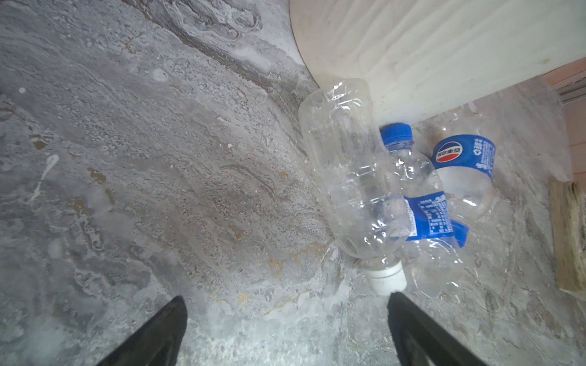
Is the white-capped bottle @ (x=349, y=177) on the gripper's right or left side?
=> right
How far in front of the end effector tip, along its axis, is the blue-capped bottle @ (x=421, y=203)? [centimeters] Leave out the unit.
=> 11
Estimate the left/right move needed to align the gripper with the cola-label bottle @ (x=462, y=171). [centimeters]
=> right: 19
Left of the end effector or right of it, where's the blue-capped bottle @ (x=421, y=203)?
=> right
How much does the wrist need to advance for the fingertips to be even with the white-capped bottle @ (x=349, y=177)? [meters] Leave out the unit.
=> 0.08
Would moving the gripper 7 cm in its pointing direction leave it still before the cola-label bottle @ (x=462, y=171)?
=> yes
